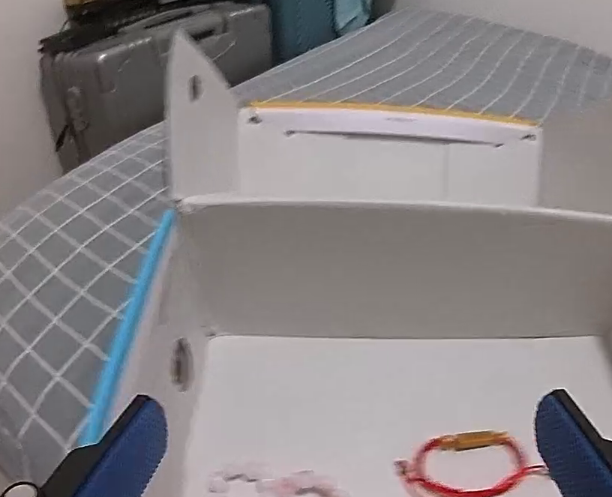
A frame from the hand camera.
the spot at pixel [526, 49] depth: 96.0 centimetres
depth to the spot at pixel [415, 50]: 96.2 centimetres
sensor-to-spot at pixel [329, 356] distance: 32.3 centimetres
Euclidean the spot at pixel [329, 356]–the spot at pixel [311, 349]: 1.4 centimetres
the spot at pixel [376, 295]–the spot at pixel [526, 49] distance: 96.7 centimetres
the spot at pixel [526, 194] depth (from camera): 47.5 centimetres
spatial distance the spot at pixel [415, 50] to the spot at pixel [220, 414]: 92.7 centimetres
